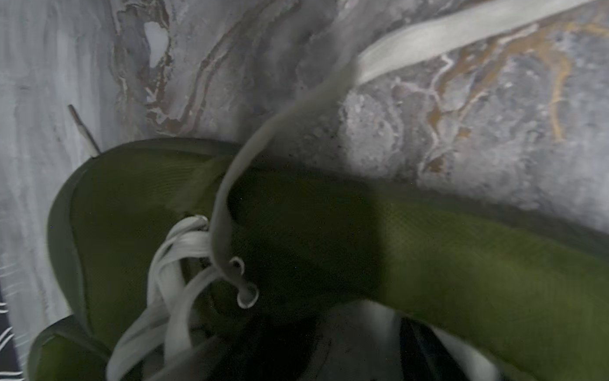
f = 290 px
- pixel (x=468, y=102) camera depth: 84mm.
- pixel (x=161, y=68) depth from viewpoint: 154mm.
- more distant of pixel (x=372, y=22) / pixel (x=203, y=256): Pixel (x=203, y=256).
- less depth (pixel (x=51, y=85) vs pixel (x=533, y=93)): Pixel (x=533, y=93).
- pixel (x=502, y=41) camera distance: 75mm.
